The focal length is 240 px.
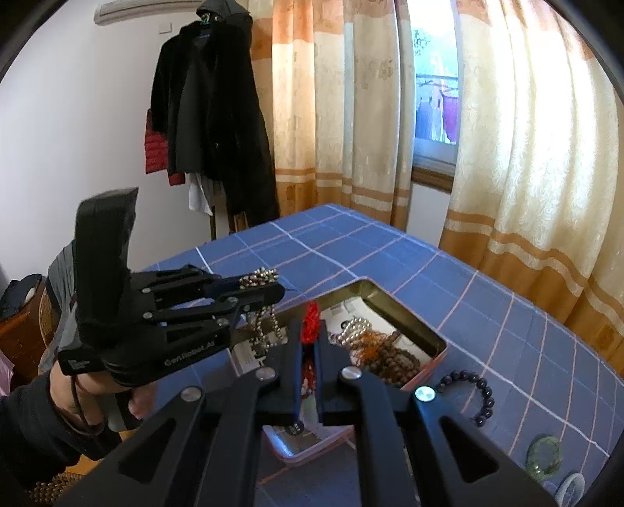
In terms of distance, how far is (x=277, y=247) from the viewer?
0.468 m

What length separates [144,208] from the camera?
1.073 metres

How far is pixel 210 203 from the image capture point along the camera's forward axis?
3.378 ft

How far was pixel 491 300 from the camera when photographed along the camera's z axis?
31.0cm

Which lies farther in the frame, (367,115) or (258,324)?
(367,115)

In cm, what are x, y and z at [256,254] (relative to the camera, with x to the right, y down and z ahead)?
(-9.1, -2.2, 44.9)

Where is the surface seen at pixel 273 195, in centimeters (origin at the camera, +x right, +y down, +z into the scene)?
(-15.5, -35.5, 114.9)

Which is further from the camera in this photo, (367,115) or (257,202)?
(257,202)

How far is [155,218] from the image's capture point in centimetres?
113.9

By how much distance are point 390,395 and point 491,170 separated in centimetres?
77.2

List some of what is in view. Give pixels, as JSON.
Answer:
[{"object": "dark bead bracelet", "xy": [474, 394]}, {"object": "red cord bracelet", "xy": [311, 322]}]

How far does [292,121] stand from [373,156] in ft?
1.547

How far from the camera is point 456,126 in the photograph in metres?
0.976

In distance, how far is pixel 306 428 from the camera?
19.0 centimetres

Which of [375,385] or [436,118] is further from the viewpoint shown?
[436,118]

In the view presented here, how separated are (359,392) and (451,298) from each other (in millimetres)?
337

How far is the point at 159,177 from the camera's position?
104.6 centimetres

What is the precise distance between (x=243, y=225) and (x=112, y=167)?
83.9 centimetres
